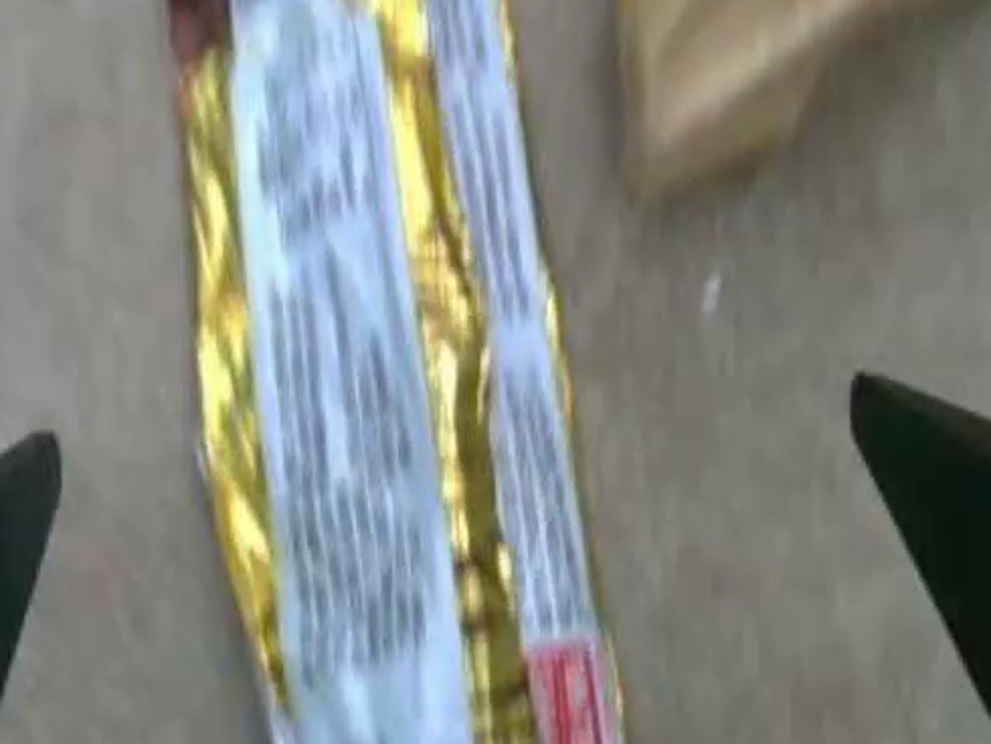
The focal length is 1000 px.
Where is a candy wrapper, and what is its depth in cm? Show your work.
Location: (383, 385)
Endpoints: (203, 443), (566, 380)
Size in pixels = √((566 - 203)² + (443 - 380)²) = 368 px
Real size ≈ 6.9 cm
Distance from the camera = focal length × real size / size in pixels = 1000 × 6.9 / 368 = 18.8 cm
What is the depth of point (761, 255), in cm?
19.7
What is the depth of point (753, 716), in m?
0.172
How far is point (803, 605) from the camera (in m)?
0.177
